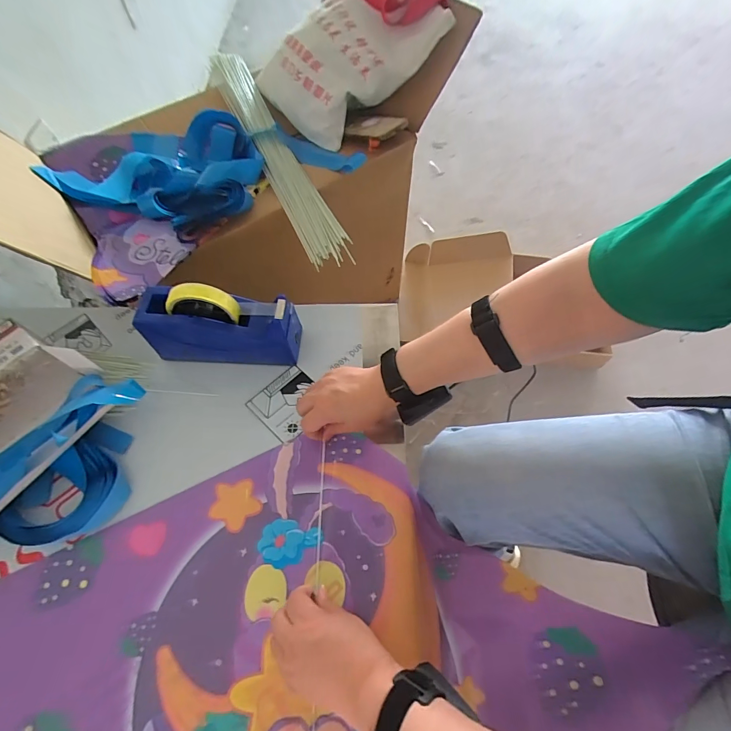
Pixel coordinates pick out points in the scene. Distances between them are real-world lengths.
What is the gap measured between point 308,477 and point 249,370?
18.8 centimetres

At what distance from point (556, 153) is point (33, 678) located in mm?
1847

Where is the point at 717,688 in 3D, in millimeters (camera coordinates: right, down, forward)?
(311, 285, 337)

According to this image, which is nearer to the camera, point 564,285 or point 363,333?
point 564,285

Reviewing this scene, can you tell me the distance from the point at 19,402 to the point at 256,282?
37.9 cm

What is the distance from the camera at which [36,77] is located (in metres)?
1.147

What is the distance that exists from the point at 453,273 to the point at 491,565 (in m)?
0.901

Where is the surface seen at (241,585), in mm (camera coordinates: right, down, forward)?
(-141, 251, 435)

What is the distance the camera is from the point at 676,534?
38.3 cm

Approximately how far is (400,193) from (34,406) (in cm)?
75.0

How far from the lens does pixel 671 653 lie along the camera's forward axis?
37.8 centimetres

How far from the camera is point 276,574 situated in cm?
43.9

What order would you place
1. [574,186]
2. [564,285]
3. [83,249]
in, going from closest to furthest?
1. [564,285]
2. [83,249]
3. [574,186]

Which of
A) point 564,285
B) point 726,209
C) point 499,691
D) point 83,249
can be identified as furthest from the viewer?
point 83,249

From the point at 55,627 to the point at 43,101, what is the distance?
5.040 ft

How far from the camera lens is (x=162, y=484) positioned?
0.489m

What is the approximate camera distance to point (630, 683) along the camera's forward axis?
0.373 m

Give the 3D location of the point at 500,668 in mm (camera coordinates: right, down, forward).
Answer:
(145, 326, 411)

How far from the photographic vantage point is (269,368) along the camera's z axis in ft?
1.851

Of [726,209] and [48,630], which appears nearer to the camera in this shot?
[726,209]

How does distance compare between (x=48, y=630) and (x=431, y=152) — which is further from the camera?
(x=431, y=152)

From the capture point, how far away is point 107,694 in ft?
1.281

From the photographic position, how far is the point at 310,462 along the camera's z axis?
50.1 centimetres
